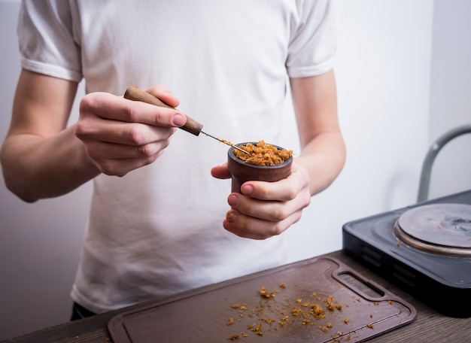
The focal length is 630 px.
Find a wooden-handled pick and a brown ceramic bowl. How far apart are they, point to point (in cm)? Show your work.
Wooden-handled pick: at (157, 102), depth ≈ 71.6 cm
Brown ceramic bowl: at (255, 170), depth ≈ 71.6 cm
Gap in the image plane ≈ 13.4 cm
Depth gap = 71.6 - 71.6 = 0.0 cm
Distance = √(gap in the image plane² + depth gap²) = √(13.4² + 0.0²) = 13.4 cm
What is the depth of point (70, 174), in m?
0.805
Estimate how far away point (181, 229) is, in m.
0.914
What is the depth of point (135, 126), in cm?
67.2
